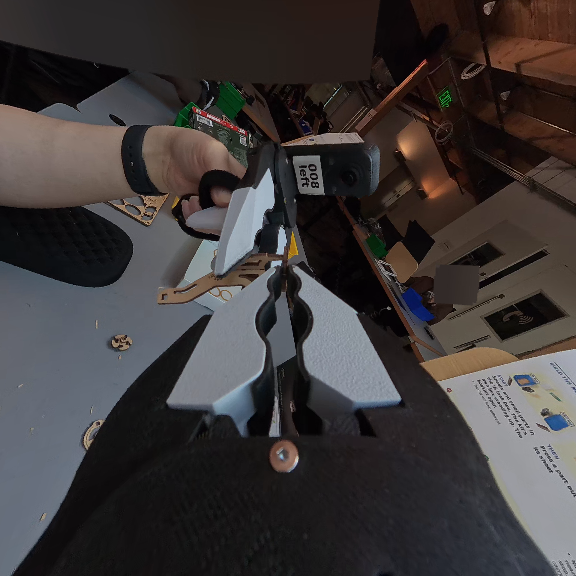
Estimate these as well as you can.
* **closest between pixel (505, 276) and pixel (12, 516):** Pixel (12, 516)
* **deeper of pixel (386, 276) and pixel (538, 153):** Pixel (538, 153)
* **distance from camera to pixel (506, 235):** 4.06 m
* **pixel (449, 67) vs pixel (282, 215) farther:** Pixel (449, 67)
